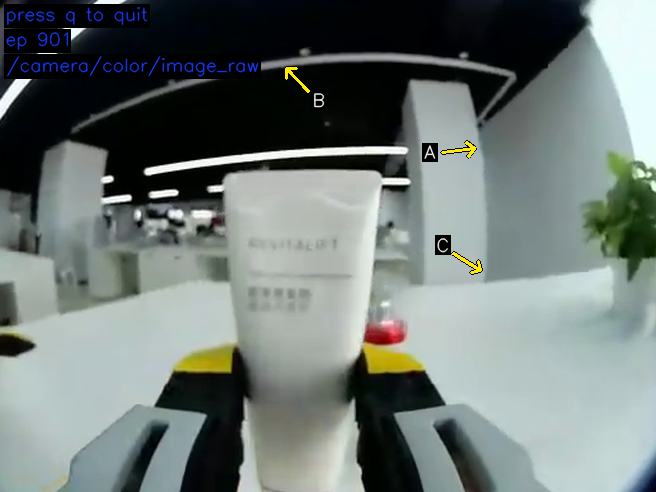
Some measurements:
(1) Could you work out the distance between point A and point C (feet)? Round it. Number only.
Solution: 4
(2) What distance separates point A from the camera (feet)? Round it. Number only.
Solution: 8
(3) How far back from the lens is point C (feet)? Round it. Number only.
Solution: 8
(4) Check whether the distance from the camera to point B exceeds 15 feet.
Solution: Nope.
